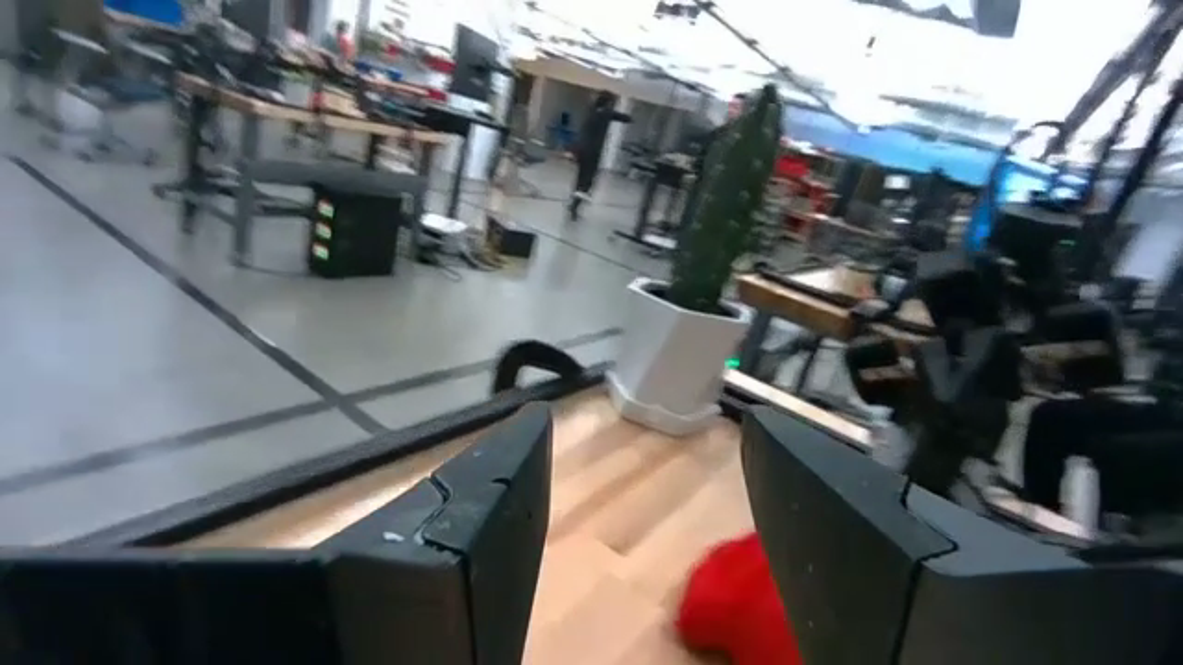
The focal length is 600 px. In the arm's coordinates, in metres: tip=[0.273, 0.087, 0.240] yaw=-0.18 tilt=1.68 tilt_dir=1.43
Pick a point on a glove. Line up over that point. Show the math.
Glove: at (734, 595)
Spot straight below the gripper: below the image
Offset right in the image ≈ 0.130 m
Offset up in the image ≈ 0.220 m
Image right, in the arm's axes = (cos(yaw), sin(yaw)) = (cos(-0.18), sin(-0.18)) = (0.984, -0.179)
Image up, in the arm's axes = (-sin(yaw), cos(yaw)) = (0.179, 0.984)
Move = offset right · image right + offset up · image up = 0.130 · (0.984, -0.179) + 0.220 · (0.179, 0.984) = (0.167, 0.193) m
Goal = tip + move = (0.273, 0.087) + (0.167, 0.193) = (0.440, 0.280) m
Length of the move = √(0.167² + 0.193²) = 0.255 m
Lined up before moving (within 0.02 m)? 0.255 ≥ 0.02, so no
